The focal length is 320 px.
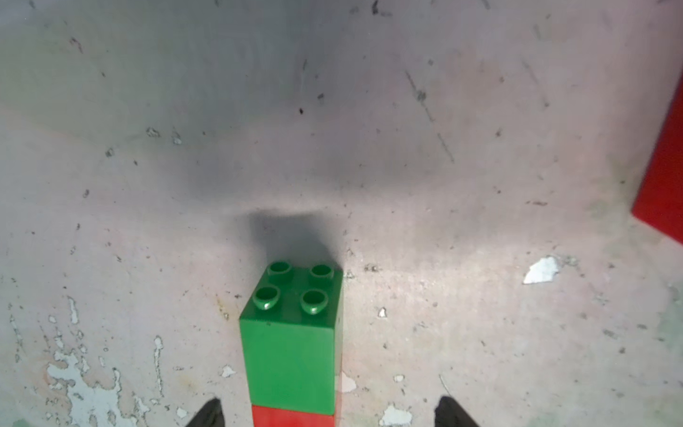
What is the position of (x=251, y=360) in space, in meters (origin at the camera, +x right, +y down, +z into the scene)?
(-0.030, 0.046, 0.104)

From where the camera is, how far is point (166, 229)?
12.8cm

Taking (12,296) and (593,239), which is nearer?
(593,239)

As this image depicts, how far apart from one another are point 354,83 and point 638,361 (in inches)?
5.70

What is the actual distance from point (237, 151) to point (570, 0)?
10.4 centimetres

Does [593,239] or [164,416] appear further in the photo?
[164,416]

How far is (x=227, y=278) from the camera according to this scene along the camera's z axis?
13.3 cm

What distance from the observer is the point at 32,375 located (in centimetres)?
17.7

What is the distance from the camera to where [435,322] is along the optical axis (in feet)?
0.42

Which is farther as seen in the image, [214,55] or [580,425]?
[580,425]

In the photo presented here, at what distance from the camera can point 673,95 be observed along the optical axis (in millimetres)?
92

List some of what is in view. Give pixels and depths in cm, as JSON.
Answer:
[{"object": "green square lego brick", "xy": [288, 340], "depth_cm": 9.9}]

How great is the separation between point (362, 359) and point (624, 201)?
0.11m

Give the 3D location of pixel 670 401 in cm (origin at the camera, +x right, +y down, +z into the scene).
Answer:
(13.2, 7.0, 13.1)

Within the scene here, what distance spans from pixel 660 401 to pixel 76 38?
25.2 centimetres

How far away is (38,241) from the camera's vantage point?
138 mm

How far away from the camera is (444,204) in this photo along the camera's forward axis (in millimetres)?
111

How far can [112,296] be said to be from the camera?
0.15m
